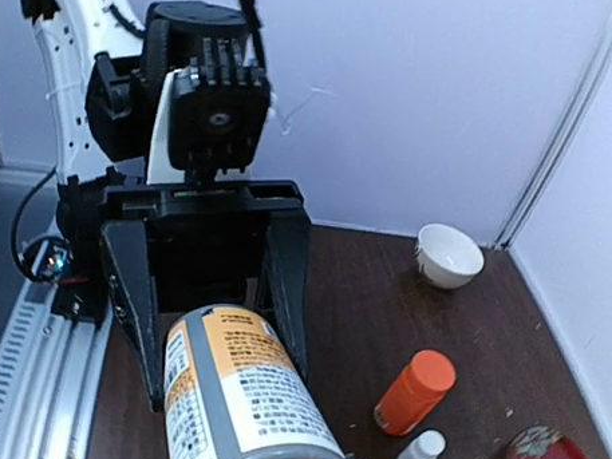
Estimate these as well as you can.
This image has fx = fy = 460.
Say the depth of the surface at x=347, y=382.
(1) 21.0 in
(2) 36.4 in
(1)
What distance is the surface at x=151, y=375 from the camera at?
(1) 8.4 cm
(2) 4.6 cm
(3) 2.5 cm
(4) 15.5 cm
(4)
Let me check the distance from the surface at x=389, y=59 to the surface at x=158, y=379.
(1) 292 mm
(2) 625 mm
(2)
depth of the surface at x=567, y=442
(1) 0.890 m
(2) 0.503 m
(2)
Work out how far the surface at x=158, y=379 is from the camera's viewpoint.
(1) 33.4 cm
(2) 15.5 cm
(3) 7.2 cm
(2)
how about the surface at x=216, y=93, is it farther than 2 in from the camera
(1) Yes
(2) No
(1)
